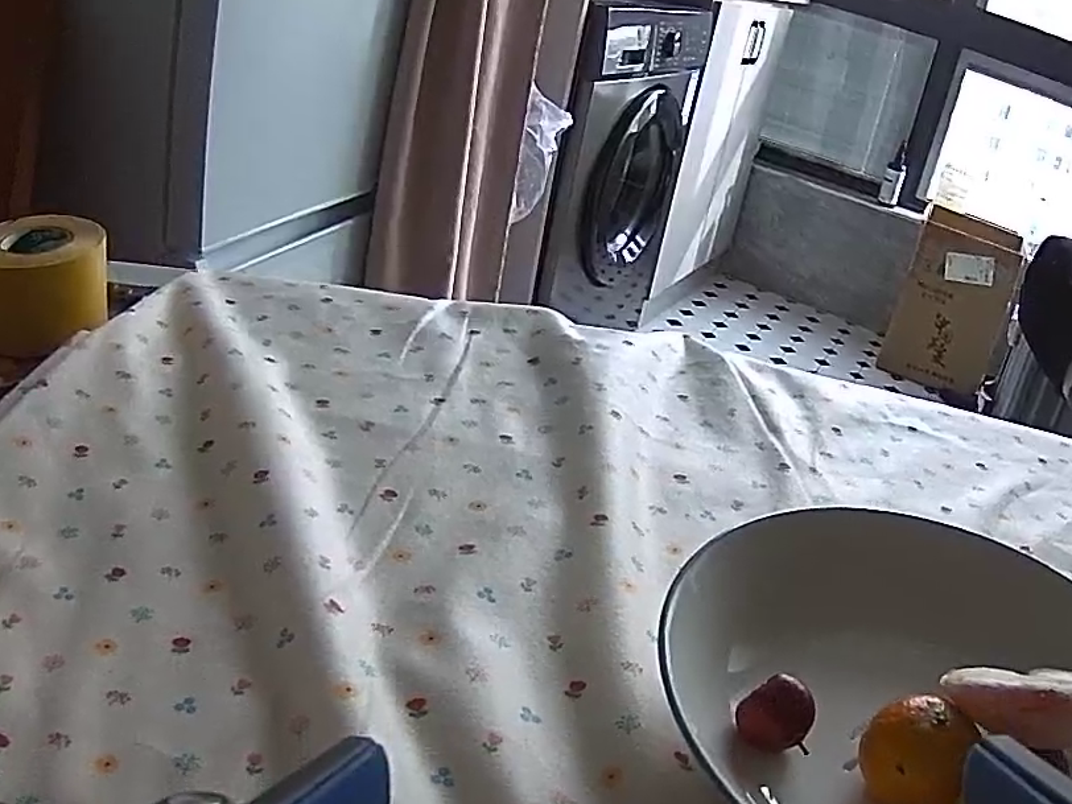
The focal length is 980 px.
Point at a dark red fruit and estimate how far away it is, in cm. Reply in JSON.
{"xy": [775, 716], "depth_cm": 29.8}
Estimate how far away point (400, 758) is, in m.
0.268
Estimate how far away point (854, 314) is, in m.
2.800
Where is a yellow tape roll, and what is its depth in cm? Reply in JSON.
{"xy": [34, 275], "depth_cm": 38.8}
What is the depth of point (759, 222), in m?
2.845
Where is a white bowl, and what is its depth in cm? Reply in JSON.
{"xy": [864, 602], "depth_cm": 36.8}
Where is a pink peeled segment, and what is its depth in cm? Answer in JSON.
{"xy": [1047, 709], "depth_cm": 28.7}
